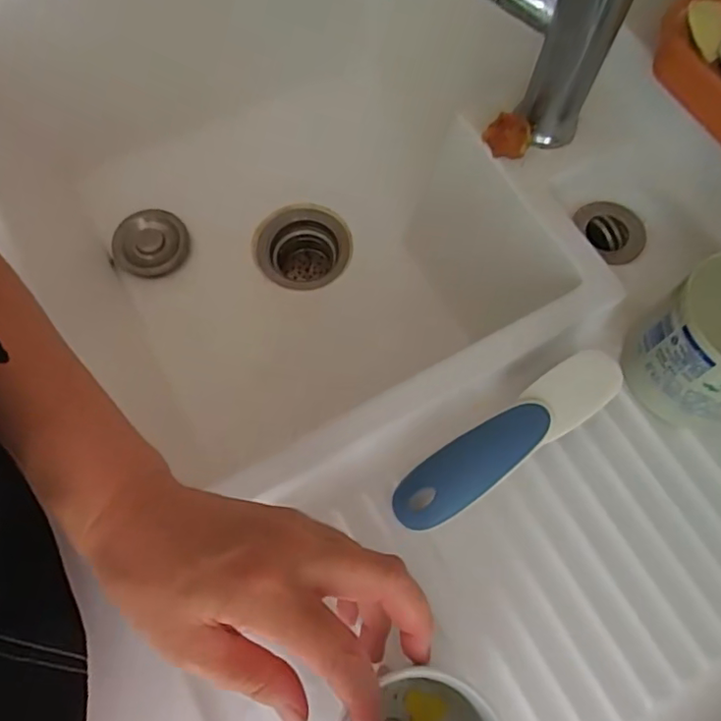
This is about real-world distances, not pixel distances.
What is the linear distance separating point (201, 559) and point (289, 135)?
600mm

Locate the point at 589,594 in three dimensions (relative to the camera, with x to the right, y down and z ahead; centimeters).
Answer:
(14.3, 14.6, 35.3)

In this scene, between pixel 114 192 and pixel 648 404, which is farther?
pixel 114 192

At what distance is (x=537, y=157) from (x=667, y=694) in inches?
15.00

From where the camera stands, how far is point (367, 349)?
0.621m

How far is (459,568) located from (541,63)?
0.357 m

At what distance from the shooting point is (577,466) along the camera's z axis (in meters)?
0.368

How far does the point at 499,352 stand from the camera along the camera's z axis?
394 mm

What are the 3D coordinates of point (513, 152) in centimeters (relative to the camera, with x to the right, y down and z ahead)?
(11.8, -16.1, 43.8)

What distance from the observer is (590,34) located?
1.192 ft

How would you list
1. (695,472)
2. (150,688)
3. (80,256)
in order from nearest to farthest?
(150,688) < (695,472) < (80,256)

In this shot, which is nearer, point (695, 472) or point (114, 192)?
point (695, 472)

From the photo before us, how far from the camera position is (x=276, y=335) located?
0.636 m

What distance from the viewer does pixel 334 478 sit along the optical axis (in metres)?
0.373

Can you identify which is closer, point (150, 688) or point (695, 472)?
point (150, 688)

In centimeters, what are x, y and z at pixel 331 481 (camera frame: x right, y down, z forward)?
(-1.9, 8.0, 37.2)

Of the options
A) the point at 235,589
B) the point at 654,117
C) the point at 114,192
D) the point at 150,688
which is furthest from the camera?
the point at 114,192

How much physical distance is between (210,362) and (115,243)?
171 millimetres

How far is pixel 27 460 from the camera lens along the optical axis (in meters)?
0.248

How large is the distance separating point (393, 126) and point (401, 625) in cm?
60.9

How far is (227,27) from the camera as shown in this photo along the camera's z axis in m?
0.614

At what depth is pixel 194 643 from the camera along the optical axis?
227 mm

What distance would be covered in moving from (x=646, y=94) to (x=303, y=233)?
384 millimetres
